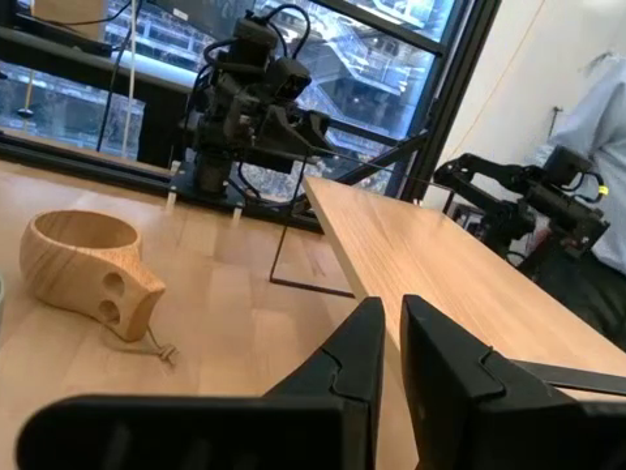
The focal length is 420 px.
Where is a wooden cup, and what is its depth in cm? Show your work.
Pixel: (89, 276)
Edge pixels: (25, 233), (158, 297)
Apparent size = sqrt((158 - 25)**2 + (297 - 233)**2) = 148 px
Real size ~ 12.6 cm
Distance from the camera = focal length * real size / apparent size = 420 * 12.6 / 148 = 35.8 cm
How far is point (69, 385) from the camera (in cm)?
29.1
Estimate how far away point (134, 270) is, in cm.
34.9
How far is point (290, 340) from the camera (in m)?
0.441
